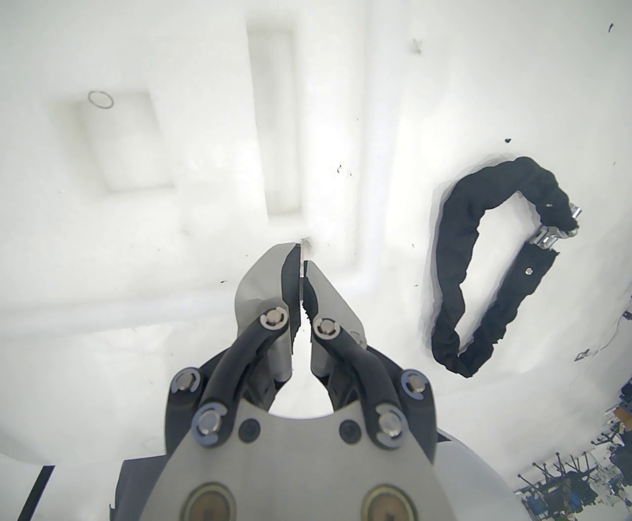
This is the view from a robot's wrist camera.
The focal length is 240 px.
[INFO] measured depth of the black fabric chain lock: 0.171 metres.
